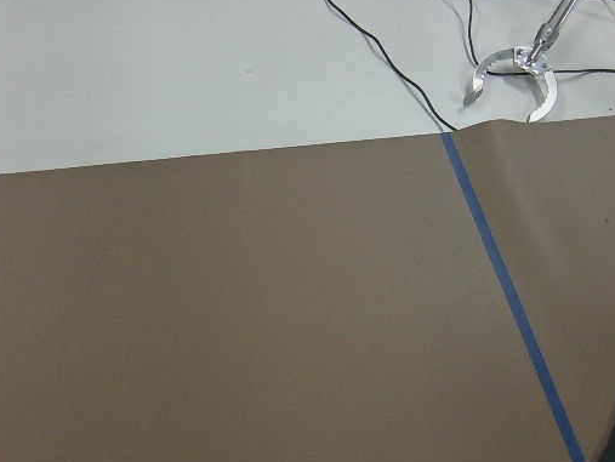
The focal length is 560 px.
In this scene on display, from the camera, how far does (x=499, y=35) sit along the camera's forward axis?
2.516 feet

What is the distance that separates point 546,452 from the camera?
0.387 metres

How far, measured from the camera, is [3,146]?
0.588m

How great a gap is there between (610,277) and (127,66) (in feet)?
1.816

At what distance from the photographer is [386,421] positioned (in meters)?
0.387

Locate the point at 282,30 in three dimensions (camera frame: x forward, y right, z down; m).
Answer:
(0.724, -0.032, -0.254)

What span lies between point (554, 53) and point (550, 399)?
534mm

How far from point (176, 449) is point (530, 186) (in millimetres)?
368

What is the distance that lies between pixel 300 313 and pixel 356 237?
0.268 ft

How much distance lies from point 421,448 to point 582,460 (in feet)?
0.386

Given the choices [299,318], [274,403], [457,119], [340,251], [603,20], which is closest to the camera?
[274,403]

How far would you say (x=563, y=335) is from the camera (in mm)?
434

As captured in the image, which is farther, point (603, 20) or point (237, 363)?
point (603, 20)

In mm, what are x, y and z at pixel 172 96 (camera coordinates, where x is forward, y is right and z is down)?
(650, -152, -152)

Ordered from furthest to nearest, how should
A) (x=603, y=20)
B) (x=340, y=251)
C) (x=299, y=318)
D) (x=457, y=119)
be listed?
(x=603, y=20), (x=457, y=119), (x=340, y=251), (x=299, y=318)

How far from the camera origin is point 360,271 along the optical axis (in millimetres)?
444

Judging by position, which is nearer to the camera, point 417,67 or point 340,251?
point 340,251

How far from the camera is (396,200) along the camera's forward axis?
0.482m

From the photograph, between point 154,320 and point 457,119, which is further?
point 457,119

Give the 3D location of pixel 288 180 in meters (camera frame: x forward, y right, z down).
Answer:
(0.480, -0.016, -0.043)

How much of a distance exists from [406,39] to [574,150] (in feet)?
0.989

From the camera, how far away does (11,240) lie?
1.401ft

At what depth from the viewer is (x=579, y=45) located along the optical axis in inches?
30.52
